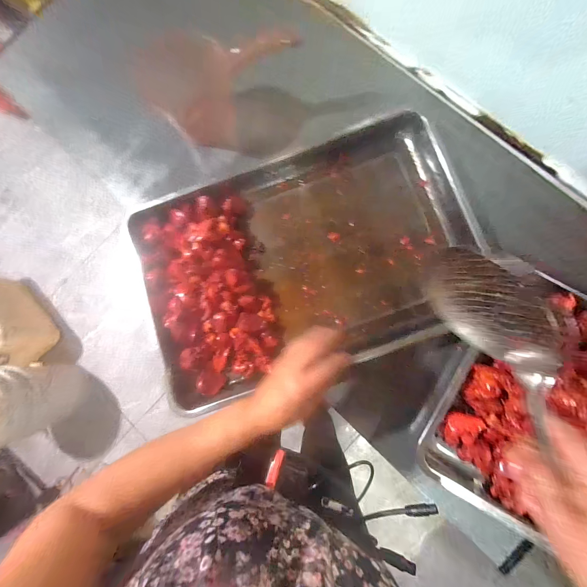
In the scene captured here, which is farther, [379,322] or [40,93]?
[40,93]

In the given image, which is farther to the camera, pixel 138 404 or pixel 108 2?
pixel 138 404

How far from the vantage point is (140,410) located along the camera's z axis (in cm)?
133.4

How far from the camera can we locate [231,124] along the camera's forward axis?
0.532m

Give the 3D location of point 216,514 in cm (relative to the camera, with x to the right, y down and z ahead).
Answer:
(-7.0, 20.1, 24.0)

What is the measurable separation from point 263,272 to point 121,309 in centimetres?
129.2

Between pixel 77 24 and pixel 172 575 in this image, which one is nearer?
pixel 172 575

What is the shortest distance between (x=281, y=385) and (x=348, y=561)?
6.61 inches

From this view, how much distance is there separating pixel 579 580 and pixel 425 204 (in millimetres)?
489

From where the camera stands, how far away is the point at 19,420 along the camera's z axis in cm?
101.1

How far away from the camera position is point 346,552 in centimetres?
24.0

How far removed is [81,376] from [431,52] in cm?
185.0

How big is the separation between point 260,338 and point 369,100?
522 mm

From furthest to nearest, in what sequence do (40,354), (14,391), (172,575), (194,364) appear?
1. (40,354)
2. (14,391)
3. (194,364)
4. (172,575)

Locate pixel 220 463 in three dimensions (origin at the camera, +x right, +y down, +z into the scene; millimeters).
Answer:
(-86, 198, 307)

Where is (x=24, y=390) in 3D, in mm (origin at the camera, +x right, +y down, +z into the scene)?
(-1059, 380, 1036)

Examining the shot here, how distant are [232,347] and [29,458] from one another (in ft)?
5.149

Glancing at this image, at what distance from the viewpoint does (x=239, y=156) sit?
20.02 inches

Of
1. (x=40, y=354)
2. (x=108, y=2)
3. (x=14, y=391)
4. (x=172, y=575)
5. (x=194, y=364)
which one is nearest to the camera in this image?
(x=172, y=575)

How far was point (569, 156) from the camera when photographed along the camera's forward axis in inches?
22.27

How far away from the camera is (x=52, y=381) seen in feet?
3.698

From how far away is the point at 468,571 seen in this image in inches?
19.04

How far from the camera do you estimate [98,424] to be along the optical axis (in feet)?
4.970
